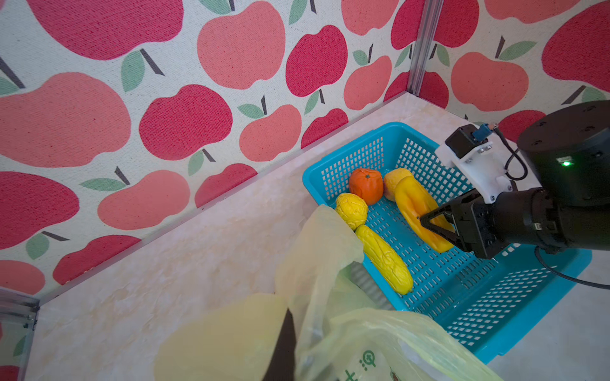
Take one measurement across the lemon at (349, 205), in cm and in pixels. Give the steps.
Physical size ≈ 7.0 cm
Edges: (339, 194), (364, 222)
Size in pixels = √((364 − 339)² + (222 − 194)²) = 38 px
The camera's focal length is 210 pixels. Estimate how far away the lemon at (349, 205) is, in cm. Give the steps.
Distance = focal length × physical size ÷ size in pixels = 210 × 7.0 ÷ 38 = 38.7 cm
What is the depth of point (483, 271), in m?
0.369
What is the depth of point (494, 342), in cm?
23.6
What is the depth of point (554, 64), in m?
0.457
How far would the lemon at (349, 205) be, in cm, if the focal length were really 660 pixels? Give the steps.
Distance = focal length × physical size ÷ size in pixels = 660 × 7.0 ÷ 38 = 121.6 cm
